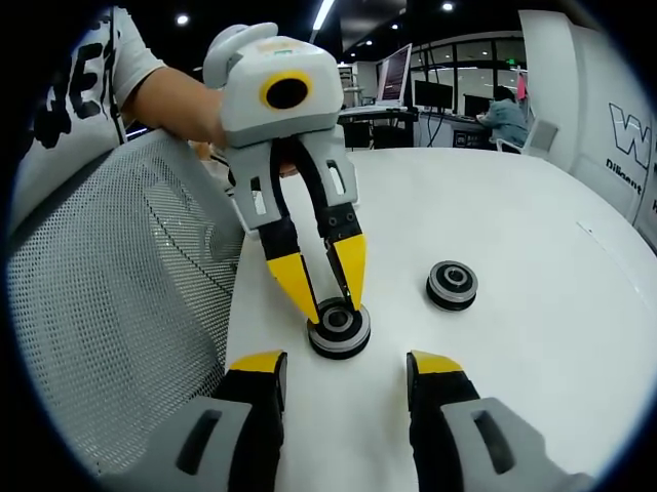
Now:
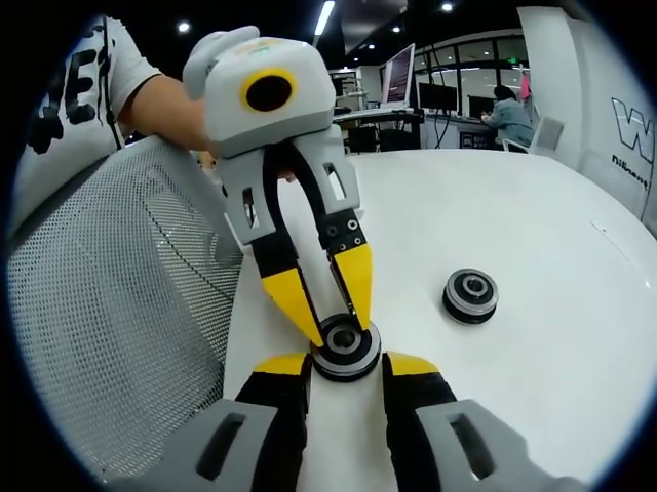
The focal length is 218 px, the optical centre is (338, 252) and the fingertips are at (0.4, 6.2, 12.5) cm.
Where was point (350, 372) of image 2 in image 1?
[342, 348]
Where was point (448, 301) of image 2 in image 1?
[430, 289]
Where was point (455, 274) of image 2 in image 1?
[437, 265]
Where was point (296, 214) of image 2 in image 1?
[296, 205]
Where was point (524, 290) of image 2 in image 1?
[503, 282]
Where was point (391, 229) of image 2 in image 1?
[383, 221]
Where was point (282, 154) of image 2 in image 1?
[287, 149]
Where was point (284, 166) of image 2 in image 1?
[287, 160]
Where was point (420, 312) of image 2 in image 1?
[405, 297]
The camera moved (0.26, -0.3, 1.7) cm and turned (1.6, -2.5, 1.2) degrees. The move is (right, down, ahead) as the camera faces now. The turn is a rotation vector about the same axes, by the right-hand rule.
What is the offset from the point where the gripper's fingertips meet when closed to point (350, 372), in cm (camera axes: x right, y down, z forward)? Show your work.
Match in image 1: (342, 348)
Lens distortion: too large to triangulate
Depth by eye ≈ 10.4 cm
Right of the camera ≈ 0.6 cm
Down from the camera ≈ 6.5 cm
Offset = (right, down, depth) - fingertips = (0.6, 6.5, 10.4) - (0.4, 6.2, 12.5) = (0.2, 0.3, -2.1) cm
Between the fingers? yes
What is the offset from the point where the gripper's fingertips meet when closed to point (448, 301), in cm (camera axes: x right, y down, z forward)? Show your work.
Match in image 1: (430, 289)
Lens distortion: too large to triangulate
Depth by eye ≈ 13.4 cm
Right of the camera ≈ 7.5 cm
Down from the camera ≈ 3.4 cm
Offset = (right, down, depth) - fingertips = (7.5, 3.4, 13.4) - (0.4, 6.2, 12.5) = (7.1, -2.8, 0.9) cm
Between the fingers? no
